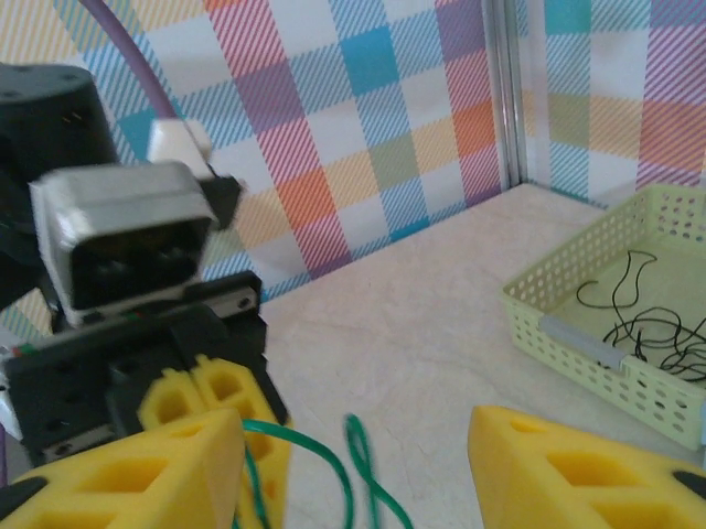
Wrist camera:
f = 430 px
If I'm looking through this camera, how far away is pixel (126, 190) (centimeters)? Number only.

12.0

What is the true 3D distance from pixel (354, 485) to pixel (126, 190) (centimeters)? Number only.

38.0

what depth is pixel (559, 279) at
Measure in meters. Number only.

0.514

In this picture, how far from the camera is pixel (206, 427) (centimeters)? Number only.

8.0

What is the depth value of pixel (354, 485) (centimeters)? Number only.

41.3

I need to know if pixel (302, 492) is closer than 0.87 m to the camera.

Yes

